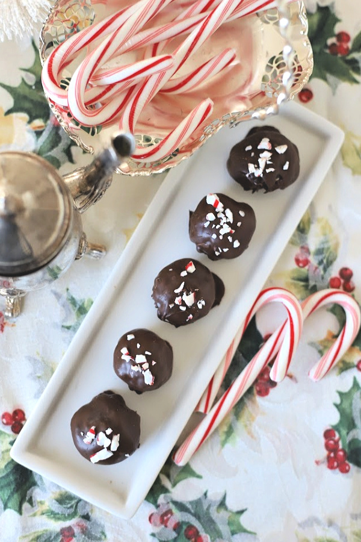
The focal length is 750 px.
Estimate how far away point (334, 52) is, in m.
0.500
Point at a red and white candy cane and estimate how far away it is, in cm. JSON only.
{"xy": [247, 377], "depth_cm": 46.6}
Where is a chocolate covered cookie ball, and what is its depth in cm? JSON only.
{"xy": [264, 160], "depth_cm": 45.6}
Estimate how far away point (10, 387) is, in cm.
46.9
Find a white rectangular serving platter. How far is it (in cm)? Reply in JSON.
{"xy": [140, 311], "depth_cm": 46.7}
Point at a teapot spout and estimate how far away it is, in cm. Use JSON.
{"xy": [98, 171], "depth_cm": 36.1}
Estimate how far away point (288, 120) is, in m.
0.486
